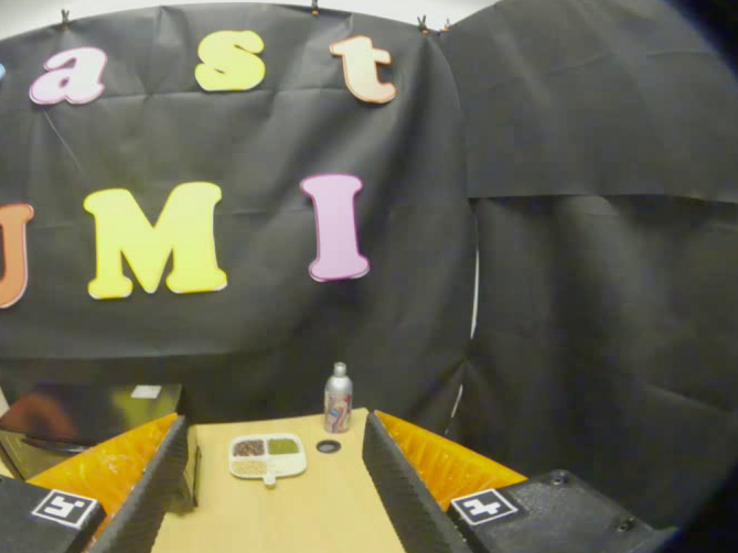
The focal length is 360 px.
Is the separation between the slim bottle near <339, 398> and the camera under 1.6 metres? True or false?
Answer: True.
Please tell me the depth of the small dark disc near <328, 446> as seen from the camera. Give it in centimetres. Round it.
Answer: 69 centimetres.
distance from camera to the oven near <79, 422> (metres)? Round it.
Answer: 0.38 metres.
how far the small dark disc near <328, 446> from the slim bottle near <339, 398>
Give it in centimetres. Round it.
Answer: 13 centimetres.
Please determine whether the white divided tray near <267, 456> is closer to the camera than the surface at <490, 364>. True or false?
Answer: True.
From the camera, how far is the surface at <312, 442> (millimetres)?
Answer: 711 millimetres.
